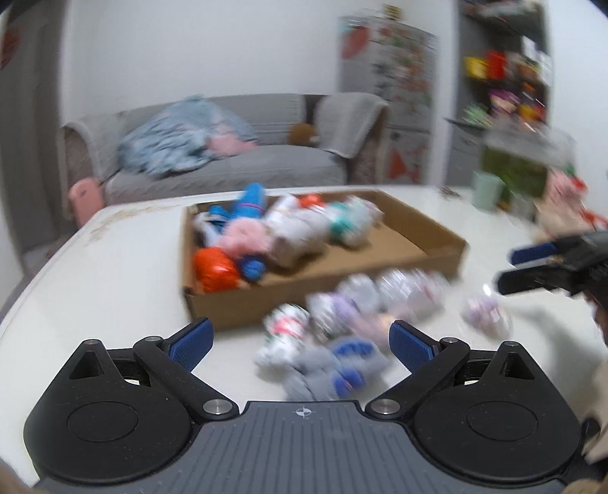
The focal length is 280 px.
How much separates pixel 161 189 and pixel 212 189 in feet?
0.749

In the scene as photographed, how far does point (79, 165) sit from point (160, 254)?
105.9cm

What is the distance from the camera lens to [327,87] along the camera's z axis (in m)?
1.682

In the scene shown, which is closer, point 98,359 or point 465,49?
point 98,359

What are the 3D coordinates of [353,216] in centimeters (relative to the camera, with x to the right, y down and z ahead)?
(6.6, -4.8, 36.8)

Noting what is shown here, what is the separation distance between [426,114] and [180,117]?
4.733 feet

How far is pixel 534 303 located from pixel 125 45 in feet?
7.242

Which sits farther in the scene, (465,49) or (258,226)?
(465,49)

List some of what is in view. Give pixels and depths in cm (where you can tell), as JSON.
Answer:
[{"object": "decorated fridge", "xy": [388, 95]}, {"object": "mint green cup", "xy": [486, 194], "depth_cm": 54.8}, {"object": "grey sofa", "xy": [253, 168], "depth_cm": 119.9}, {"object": "shallow cardboard box", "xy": [429, 243], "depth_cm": 35.6}, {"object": "pink stool", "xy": [86, 198], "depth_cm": 85.3}]

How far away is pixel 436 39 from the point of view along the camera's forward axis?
1.265m

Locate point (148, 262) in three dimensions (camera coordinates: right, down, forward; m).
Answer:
(-0.203, 0.013, 0.333)

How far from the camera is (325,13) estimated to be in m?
1.413

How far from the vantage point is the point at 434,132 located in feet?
5.062

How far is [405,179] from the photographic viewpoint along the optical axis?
65.52 inches

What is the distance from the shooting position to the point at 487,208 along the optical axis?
0.561m

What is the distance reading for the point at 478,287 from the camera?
0.980 ft

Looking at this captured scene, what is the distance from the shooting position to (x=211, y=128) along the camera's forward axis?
1.367m
